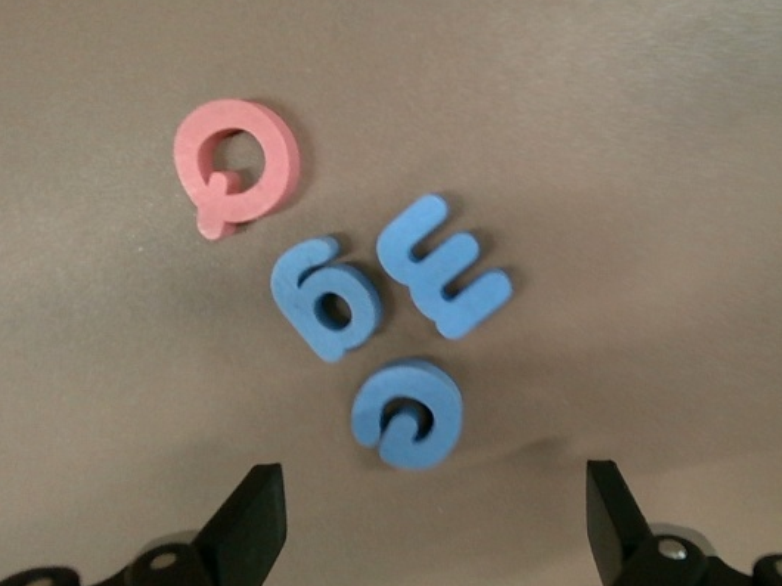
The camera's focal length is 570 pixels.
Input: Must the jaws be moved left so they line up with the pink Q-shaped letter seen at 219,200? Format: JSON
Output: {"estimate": true}
